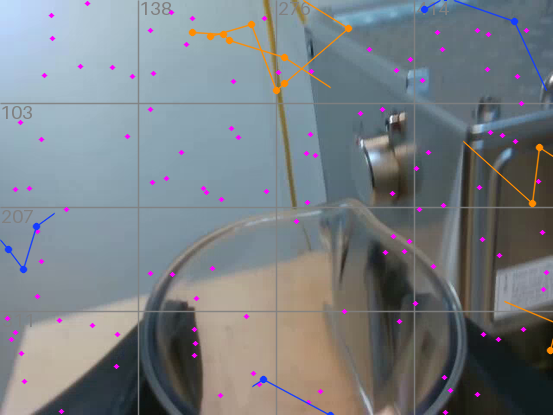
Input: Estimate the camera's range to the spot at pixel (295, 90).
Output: 104.3 cm
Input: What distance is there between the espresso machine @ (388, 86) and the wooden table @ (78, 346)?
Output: 51.3 cm
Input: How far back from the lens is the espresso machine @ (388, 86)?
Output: 25.2 cm
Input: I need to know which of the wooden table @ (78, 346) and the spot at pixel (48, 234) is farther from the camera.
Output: the spot at pixel (48, 234)
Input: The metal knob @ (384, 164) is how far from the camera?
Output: 26.3 cm
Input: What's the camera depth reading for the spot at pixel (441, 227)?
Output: 23.2 cm
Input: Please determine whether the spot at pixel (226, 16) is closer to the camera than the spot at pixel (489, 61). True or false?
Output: false
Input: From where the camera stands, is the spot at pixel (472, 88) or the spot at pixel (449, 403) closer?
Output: the spot at pixel (449, 403)
